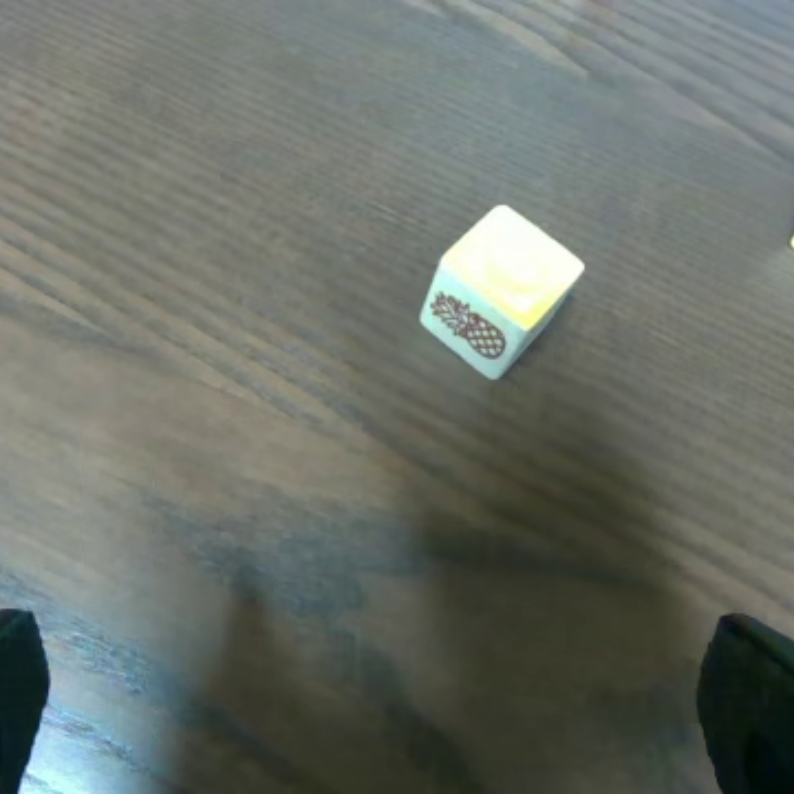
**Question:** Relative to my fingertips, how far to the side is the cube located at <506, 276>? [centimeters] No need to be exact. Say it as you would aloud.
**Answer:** Right by four centimetres

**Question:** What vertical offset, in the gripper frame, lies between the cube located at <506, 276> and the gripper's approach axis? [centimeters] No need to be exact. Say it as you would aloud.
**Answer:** Up by two centimetres

